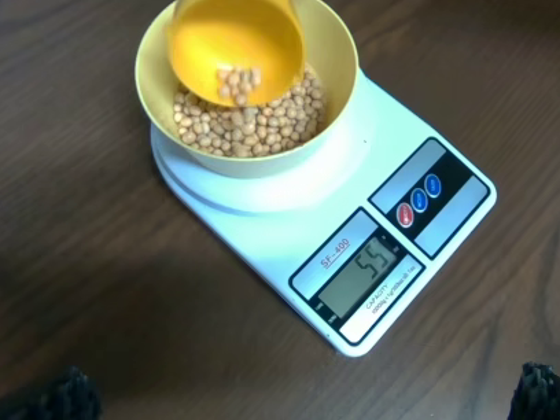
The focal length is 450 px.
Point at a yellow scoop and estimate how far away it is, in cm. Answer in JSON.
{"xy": [236, 28], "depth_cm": 22.1}
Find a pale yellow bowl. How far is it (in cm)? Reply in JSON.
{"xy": [334, 61], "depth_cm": 26.2}
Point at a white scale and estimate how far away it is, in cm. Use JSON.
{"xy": [346, 227], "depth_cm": 27.4}
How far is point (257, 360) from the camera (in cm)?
26.2
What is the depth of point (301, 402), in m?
0.254
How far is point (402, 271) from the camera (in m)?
0.272
